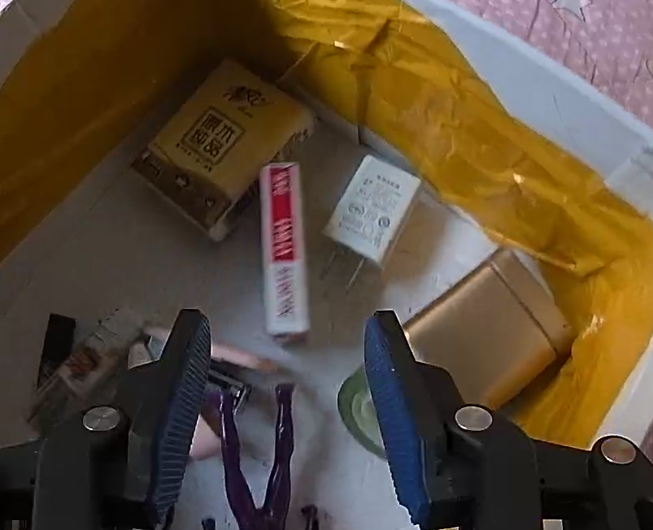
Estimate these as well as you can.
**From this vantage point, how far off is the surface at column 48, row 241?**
approx. 22.6 cm

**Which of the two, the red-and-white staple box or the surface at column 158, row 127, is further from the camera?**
the surface at column 158, row 127

